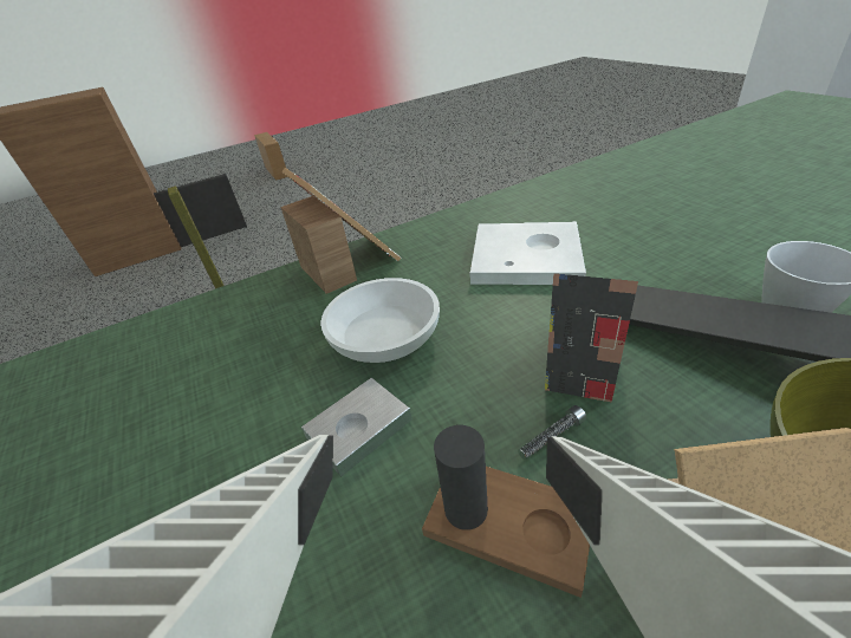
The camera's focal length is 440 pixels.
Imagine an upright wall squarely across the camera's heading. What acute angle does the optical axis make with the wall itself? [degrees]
52
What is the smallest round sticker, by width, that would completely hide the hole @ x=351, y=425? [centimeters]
2
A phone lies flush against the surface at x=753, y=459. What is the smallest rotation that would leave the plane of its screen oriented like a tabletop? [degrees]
51
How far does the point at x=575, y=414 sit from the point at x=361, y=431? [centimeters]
15
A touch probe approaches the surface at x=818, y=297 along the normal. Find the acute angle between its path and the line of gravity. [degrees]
79
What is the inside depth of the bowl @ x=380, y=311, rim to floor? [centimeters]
2
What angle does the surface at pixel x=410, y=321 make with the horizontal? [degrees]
0
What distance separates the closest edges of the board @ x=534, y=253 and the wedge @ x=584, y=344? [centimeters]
7
